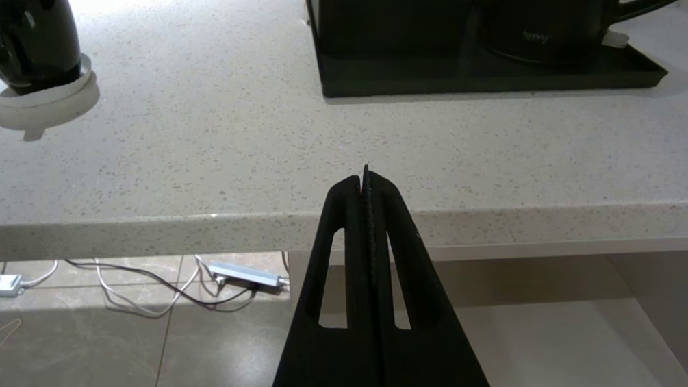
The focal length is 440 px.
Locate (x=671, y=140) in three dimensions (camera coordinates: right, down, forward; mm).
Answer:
(277, -45, 383)

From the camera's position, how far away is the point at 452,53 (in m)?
0.482

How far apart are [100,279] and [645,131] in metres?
1.346

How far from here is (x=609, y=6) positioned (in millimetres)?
463

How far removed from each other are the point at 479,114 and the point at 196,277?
1096 mm

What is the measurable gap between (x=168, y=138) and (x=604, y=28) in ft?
1.478

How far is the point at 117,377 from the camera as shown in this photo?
3.519ft

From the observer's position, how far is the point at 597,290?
27.31 inches

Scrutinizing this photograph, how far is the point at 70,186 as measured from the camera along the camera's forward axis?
12.16 inches

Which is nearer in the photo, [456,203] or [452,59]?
[456,203]

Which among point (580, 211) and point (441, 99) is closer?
point (580, 211)

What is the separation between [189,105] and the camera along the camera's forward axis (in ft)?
1.254

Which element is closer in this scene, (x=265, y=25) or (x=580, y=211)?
(x=580, y=211)

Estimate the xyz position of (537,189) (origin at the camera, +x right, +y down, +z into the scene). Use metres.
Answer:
(0.144, -0.003, 0.333)

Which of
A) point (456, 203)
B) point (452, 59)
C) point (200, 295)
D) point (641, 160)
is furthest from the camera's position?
point (200, 295)

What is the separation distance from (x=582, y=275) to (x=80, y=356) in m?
1.174

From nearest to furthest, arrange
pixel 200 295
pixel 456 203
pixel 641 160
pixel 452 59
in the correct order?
1. pixel 456 203
2. pixel 641 160
3. pixel 452 59
4. pixel 200 295

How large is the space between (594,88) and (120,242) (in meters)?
0.465

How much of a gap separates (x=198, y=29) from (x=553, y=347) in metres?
0.624

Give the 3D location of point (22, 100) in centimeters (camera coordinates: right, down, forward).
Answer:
(-27.7, -8.0, 37.0)

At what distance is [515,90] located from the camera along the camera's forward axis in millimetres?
450

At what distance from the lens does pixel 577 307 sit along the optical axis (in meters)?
0.671

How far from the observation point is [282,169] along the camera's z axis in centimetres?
33.1
